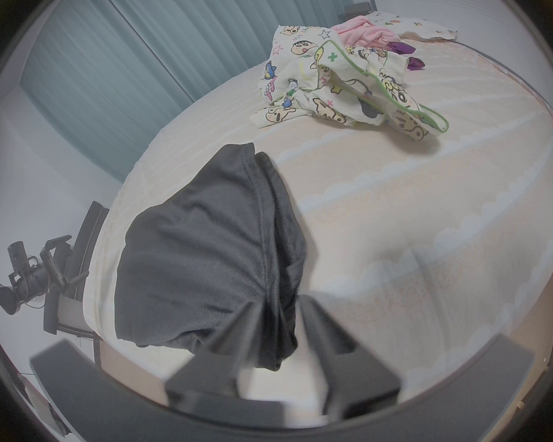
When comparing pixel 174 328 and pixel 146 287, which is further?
pixel 146 287

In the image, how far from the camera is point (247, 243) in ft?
0.531

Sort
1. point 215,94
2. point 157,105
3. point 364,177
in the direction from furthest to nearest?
point 157,105
point 215,94
point 364,177

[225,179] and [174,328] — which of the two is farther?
[225,179]

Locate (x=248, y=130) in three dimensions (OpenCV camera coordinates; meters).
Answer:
(-0.050, -0.161, 0.254)

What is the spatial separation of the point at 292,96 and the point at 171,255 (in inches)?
11.15

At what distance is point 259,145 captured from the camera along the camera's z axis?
21.4cm

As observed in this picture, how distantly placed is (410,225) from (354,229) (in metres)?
0.043

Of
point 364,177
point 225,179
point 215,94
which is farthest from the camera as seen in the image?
point 215,94

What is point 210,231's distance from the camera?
18.6 cm

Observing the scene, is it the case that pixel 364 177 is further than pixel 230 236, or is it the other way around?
pixel 230 236

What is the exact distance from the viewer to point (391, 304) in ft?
0.254

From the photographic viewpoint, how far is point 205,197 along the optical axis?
210 millimetres

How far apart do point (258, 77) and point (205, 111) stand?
25.6 cm

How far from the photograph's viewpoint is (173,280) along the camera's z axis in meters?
0.169

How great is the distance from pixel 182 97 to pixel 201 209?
1.616 m

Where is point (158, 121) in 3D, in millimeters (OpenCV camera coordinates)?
(-1218, -1018, 1204)

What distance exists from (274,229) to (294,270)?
0.150 ft

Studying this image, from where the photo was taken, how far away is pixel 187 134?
17.29 inches

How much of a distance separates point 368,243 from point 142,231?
333 millimetres

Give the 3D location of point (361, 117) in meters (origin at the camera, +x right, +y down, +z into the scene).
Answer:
(0.088, -0.108, 0.132)

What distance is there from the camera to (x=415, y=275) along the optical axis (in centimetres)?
7.8

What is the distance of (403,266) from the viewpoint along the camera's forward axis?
84mm
